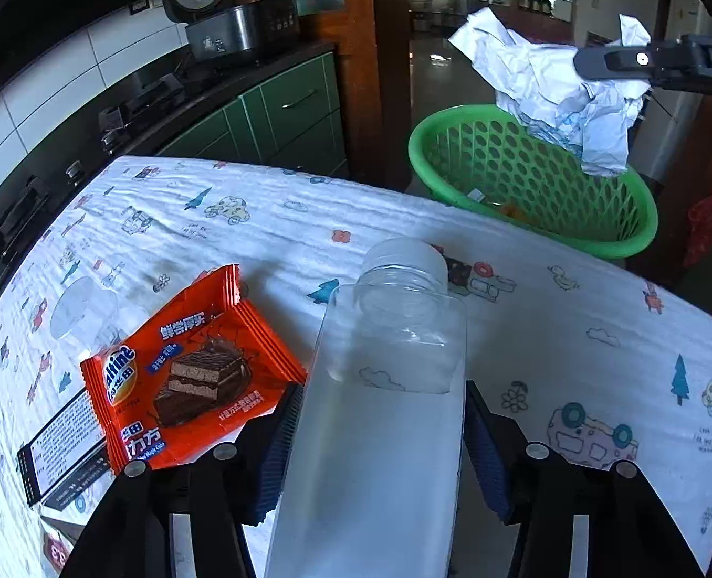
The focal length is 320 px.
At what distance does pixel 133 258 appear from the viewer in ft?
0.73

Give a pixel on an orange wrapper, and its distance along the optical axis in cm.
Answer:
(190, 375), 13.2 cm

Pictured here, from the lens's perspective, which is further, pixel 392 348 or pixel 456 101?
pixel 456 101

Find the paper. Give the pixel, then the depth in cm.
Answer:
(552, 93), 12.2 cm

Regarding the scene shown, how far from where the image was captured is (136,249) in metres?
0.23

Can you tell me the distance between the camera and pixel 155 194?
280 millimetres

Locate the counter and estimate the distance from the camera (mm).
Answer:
(563, 303), 150 mm

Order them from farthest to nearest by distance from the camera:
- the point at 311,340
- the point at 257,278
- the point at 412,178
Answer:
1. the point at 412,178
2. the point at 257,278
3. the point at 311,340

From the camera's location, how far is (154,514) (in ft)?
0.17

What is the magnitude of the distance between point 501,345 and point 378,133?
3.546 ft

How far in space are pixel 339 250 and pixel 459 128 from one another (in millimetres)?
275

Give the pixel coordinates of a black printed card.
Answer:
(64, 450)

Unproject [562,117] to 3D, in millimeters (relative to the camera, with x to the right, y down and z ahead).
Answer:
(106, -94, 128)

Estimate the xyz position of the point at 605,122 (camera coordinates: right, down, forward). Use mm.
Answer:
(129, -92, 116)

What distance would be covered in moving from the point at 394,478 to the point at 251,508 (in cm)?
4.0

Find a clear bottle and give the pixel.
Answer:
(379, 413)

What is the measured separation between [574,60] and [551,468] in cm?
17.9

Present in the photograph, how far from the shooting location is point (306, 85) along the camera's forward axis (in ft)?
2.60

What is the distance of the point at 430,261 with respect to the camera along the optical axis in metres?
0.13

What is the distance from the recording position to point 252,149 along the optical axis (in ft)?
2.42

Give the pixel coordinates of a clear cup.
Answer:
[82,308]

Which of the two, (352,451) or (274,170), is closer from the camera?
(352,451)

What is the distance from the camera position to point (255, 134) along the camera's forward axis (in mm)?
728
